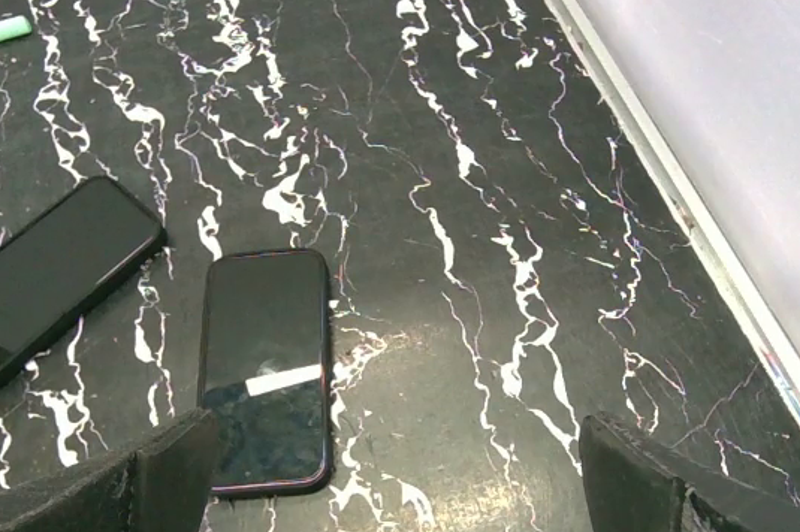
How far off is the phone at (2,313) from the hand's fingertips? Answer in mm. 358mm.
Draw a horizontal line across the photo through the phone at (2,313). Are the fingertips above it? No.
